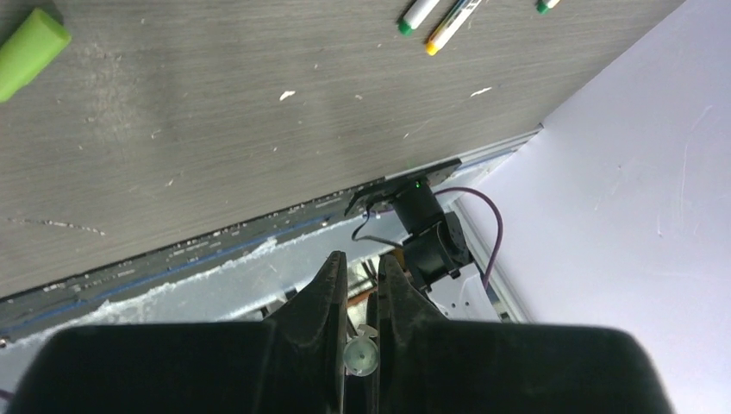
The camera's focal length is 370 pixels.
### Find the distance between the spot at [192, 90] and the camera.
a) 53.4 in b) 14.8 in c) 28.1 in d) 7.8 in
d) 7.8 in

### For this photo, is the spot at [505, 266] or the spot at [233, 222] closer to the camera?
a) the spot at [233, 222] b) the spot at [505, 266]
a) the spot at [233, 222]

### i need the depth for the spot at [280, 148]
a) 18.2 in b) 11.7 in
b) 11.7 in

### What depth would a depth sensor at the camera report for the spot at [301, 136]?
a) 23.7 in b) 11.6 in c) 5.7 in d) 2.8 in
b) 11.6 in

